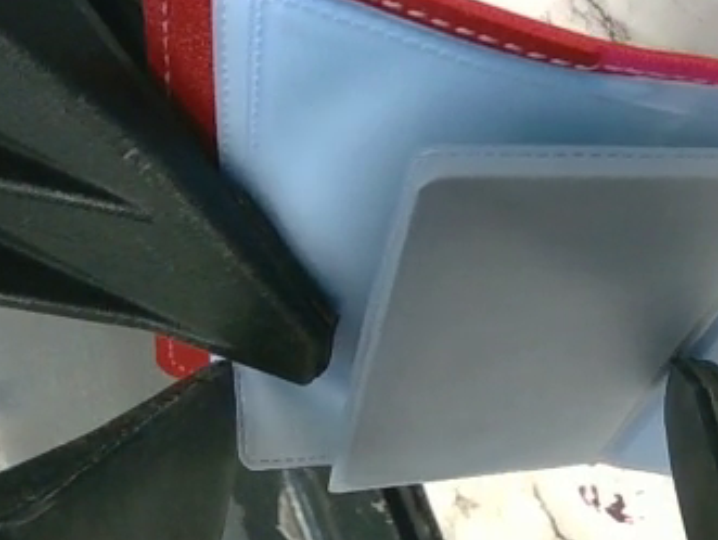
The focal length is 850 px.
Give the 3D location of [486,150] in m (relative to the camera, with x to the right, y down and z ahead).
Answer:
(0.016, -0.015, 0.105)

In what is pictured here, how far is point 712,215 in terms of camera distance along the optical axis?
0.110m

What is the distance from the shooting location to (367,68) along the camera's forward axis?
4.12 inches

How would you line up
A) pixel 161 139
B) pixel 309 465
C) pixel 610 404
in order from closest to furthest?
pixel 161 139, pixel 610 404, pixel 309 465

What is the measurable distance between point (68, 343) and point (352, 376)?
1.755 feet

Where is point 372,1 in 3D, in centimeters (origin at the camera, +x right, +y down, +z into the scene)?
(0.2, -3.2, 10.1)

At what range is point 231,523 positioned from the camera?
48.3 centimetres

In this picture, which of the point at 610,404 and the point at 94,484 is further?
the point at 610,404

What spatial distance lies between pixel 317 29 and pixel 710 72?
0.160 feet

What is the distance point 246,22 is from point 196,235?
0.116 feet

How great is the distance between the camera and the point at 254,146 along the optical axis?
0.399 ft

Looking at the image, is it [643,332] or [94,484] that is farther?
[643,332]

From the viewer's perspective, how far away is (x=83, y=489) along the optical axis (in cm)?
9.9

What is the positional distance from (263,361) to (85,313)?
0.098 feet

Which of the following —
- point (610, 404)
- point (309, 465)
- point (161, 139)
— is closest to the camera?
point (161, 139)

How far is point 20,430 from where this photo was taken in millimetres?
754

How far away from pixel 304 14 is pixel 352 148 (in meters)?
0.020

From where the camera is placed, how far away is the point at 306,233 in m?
0.130

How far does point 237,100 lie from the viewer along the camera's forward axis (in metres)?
0.116

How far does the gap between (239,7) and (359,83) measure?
16mm

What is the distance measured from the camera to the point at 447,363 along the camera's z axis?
134mm

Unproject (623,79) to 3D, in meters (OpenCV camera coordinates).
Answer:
(0.032, -0.023, 0.101)
